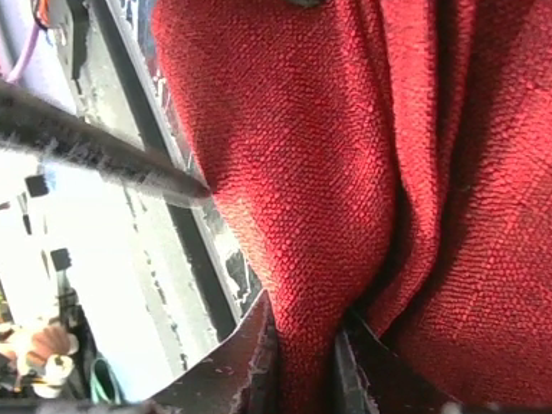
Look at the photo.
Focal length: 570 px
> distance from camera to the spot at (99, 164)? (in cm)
10.7 centimetres.
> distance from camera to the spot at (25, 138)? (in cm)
10.0 centimetres.
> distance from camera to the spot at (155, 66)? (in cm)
25.0 centimetres.
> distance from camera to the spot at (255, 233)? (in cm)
11.3 centimetres.
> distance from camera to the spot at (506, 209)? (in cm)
9.2 centimetres.
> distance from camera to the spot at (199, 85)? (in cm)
12.4 centimetres.
